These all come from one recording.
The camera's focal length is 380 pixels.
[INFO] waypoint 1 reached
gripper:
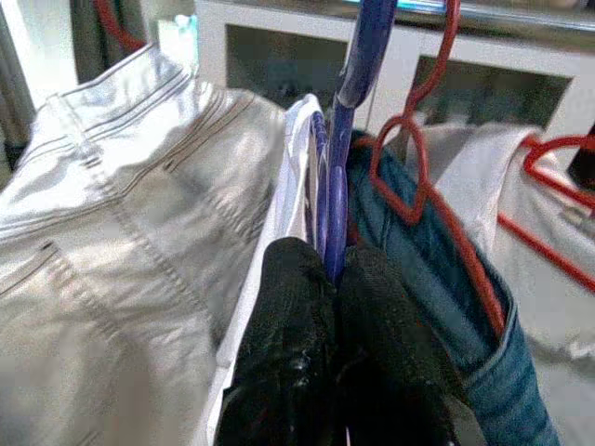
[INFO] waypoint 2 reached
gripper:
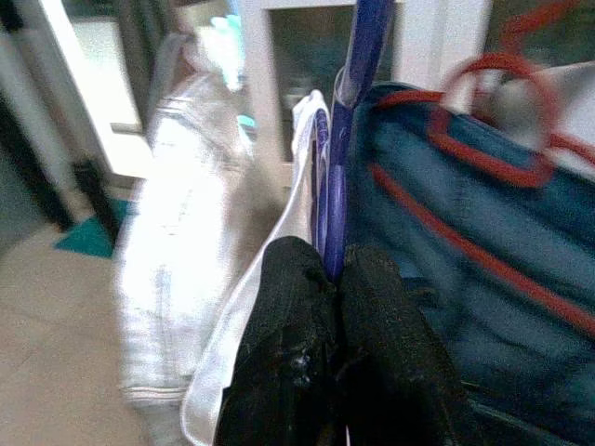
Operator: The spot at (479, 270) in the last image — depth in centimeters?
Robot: 25.3
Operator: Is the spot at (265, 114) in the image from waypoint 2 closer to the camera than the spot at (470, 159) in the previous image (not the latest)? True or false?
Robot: False.
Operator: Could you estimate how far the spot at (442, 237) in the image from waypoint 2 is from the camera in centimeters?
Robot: 26.4
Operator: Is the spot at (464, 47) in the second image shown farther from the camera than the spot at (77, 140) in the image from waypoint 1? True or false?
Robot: True.
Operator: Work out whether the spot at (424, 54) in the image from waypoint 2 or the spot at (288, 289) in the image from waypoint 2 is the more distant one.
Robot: spot at (424, 54) in the image from waypoint 2
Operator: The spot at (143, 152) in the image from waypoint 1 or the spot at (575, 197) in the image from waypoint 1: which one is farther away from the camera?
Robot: spot at (143, 152) in the image from waypoint 1
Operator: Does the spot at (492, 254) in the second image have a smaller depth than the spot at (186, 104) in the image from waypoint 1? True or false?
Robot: True.
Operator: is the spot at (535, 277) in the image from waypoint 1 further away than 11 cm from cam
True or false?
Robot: True.
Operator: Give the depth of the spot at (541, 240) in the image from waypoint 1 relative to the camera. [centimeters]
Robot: 26.6
